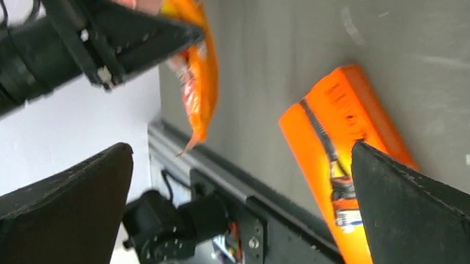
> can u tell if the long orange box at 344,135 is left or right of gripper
Right
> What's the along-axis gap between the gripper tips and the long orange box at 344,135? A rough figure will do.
95 millimeters
